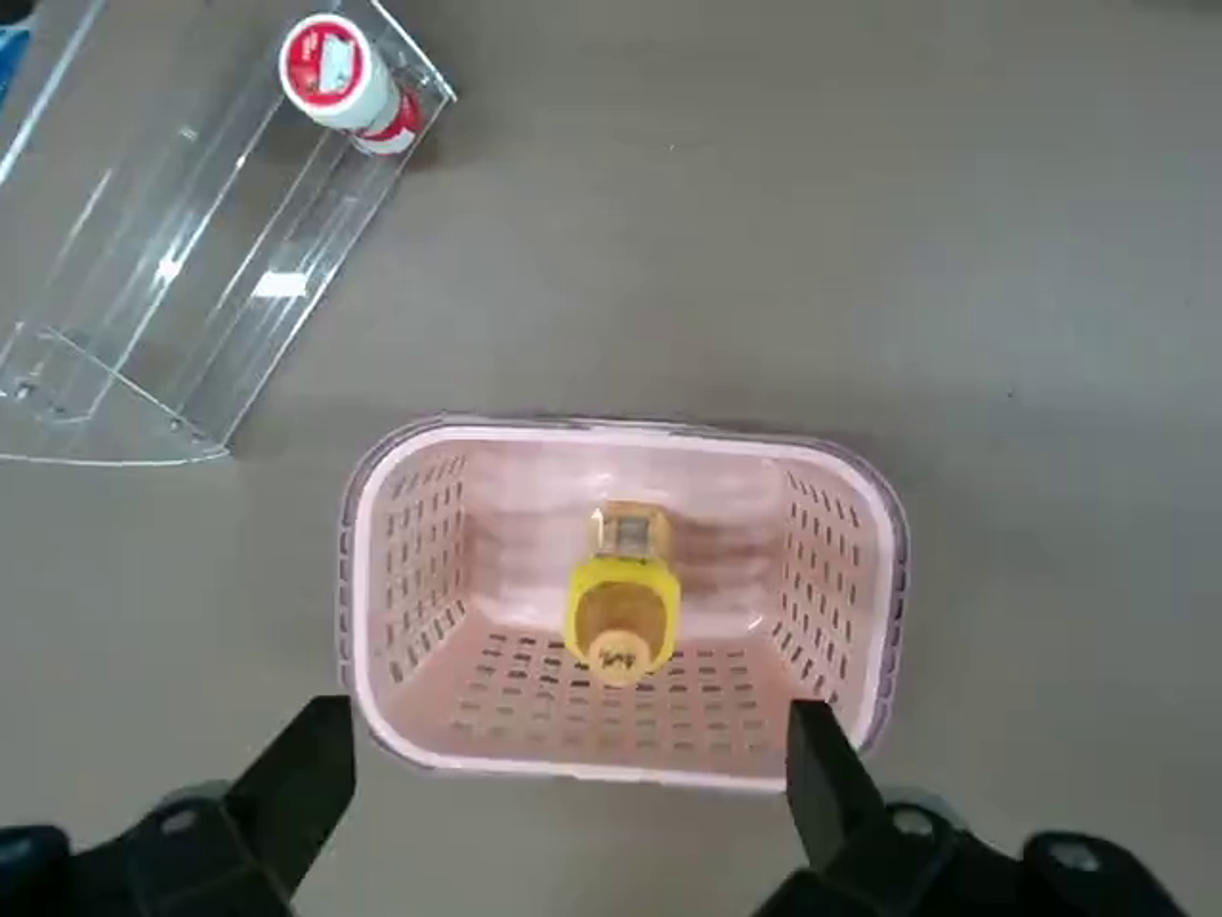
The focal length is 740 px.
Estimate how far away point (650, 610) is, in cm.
37.4
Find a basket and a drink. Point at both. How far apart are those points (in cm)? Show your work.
Basket: pixel (621, 736), depth ≈ 44.5 cm
Drink: pixel (621, 595), depth ≈ 37.7 cm
Difference in the image plane ≈ 9.7 cm
Depth difference = 44.5 - 37.7 = 6.8 cm
Distance = √(difference in the image plane² + depth difference²) = √(9.7² + 6.8²) = 11.8 cm
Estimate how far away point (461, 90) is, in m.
0.518
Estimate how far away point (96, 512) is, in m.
0.572
